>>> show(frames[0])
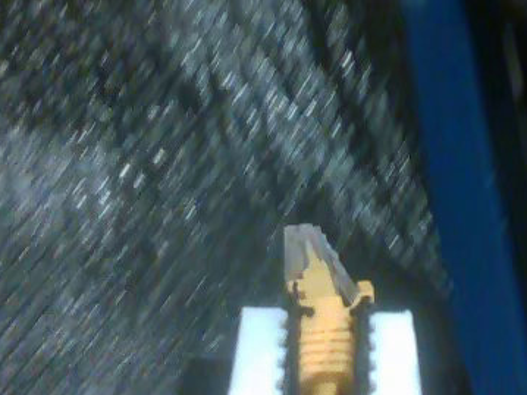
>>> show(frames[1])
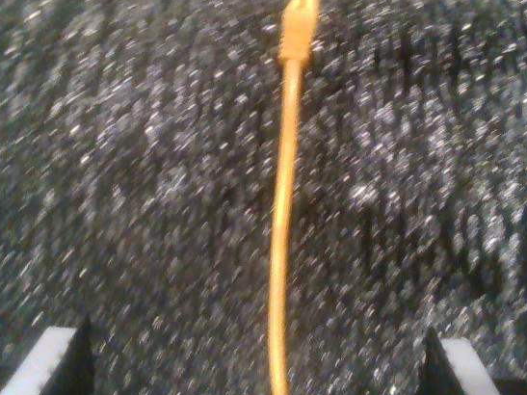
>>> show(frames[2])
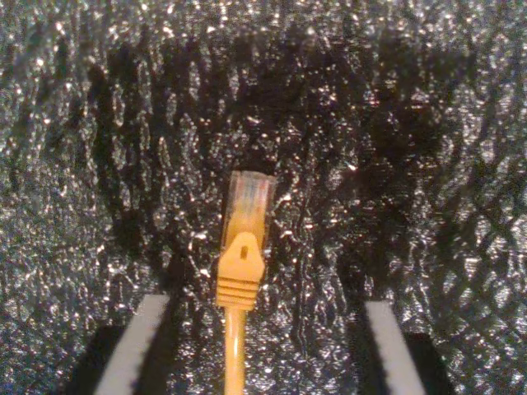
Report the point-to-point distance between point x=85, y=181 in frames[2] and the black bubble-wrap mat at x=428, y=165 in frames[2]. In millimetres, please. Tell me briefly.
Approximately 93 mm.

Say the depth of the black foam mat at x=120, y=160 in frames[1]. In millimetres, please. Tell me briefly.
Maybe 241 mm.

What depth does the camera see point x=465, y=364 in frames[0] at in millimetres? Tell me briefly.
The depth is 564 mm.

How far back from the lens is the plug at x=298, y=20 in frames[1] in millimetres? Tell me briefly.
Looks like 218 mm.

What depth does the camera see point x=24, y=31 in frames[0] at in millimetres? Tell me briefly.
The camera is 473 mm from point x=24, y=31 in frames[0].

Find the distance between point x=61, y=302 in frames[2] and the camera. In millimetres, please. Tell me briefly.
153 mm.

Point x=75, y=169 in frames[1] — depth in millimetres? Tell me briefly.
Estimated at 242 mm.

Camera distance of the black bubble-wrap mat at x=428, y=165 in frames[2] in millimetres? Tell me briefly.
Looks like 138 mm.

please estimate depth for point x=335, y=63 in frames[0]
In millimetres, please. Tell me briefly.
Roughly 531 mm from the viewpoint.

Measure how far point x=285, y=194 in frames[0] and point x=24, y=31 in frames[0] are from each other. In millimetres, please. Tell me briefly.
Somewhere around 164 mm.

